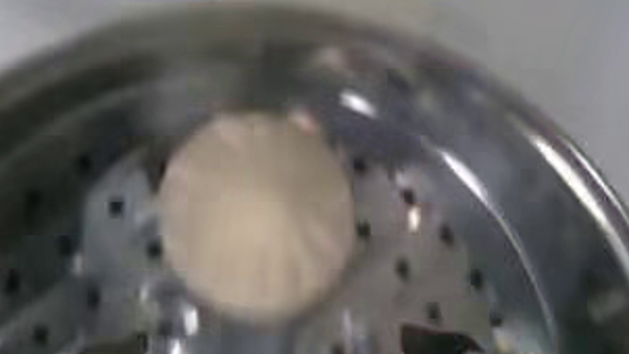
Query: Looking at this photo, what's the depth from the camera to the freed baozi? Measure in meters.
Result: 0.236 meters, roughly.
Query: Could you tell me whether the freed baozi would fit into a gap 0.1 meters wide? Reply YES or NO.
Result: YES
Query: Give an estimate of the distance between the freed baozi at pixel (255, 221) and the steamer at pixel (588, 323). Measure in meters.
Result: approx 0.126 meters
